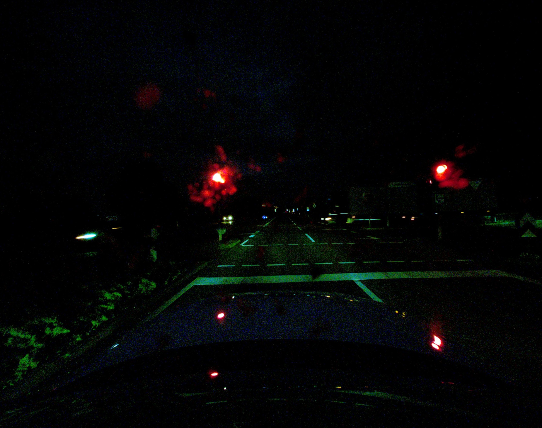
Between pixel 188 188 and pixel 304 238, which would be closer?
pixel 304 238

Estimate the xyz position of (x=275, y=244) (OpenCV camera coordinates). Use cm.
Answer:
(21, 141, 1003)

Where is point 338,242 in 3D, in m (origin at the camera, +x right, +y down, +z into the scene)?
(3.23, 1.36, 10.02)

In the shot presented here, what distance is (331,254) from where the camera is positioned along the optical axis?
7.35 meters

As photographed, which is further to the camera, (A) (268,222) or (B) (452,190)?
(A) (268,222)

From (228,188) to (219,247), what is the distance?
3.26 m

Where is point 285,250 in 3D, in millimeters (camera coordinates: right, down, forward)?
(583, 1411, 8382)

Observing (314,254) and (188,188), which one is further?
(188,188)

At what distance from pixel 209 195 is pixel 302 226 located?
1271 centimetres

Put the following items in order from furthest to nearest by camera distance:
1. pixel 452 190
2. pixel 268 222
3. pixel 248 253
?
pixel 268 222
pixel 452 190
pixel 248 253

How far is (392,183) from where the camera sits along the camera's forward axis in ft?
56.5

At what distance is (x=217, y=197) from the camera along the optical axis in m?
11.0

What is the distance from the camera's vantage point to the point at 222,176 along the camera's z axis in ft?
36.4

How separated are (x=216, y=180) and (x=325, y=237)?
6.84 metres

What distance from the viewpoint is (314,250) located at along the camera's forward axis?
818 cm

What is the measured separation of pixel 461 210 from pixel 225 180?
83.1ft

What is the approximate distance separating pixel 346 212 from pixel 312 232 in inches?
321

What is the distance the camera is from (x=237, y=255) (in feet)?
24.9

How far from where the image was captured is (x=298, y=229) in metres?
18.1

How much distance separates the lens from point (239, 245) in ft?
33.0

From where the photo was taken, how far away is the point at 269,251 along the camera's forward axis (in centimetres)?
823

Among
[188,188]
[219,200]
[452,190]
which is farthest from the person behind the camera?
[188,188]

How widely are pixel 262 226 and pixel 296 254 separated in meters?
15.3
